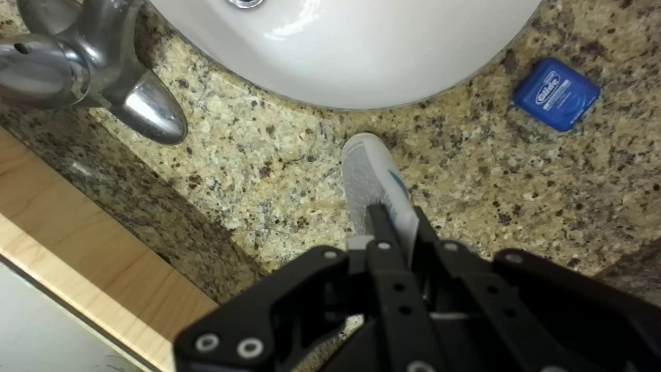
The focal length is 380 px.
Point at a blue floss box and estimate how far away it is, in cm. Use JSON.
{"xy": [556, 94], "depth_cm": 28.4}
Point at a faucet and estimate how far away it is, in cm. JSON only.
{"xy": [69, 63], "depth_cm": 24.8}
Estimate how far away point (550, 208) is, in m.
0.34
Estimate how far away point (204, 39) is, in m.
0.31
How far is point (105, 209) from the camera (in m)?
0.28
